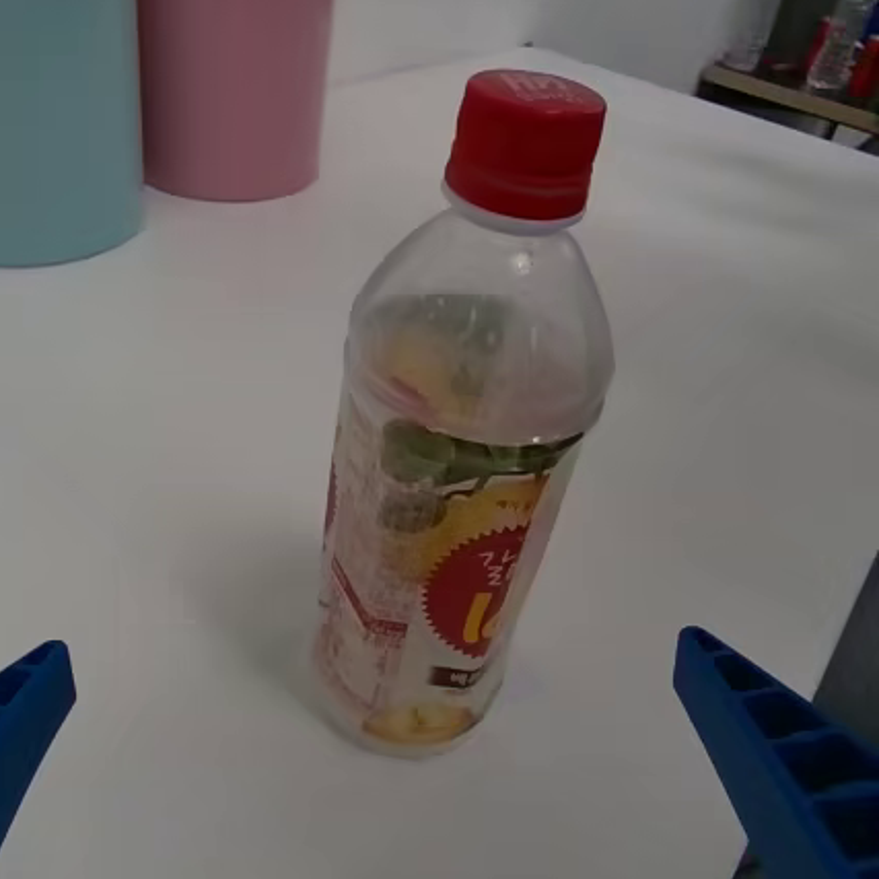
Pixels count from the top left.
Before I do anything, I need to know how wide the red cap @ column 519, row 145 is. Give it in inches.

1.1 inches

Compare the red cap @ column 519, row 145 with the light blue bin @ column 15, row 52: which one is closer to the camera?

the red cap

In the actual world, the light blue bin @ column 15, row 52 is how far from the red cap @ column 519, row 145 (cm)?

35.7 centimeters

